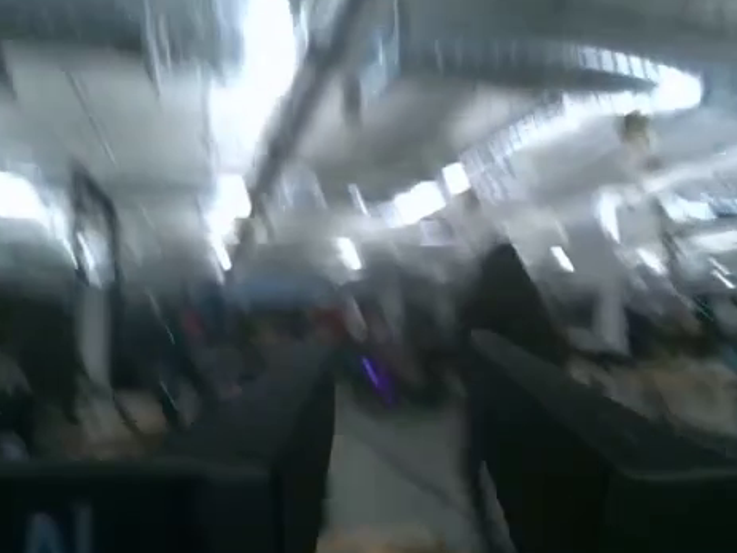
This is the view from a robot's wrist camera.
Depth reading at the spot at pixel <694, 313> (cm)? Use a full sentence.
From the lens, the spot at pixel <694, 313> is about 325 centimeters away.
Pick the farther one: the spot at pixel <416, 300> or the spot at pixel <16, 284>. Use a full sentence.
Depth comparison of the spot at pixel <416, 300> and the spot at pixel <16, 284>: the farther is the spot at pixel <416, 300>.
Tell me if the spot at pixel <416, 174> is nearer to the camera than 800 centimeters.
Yes
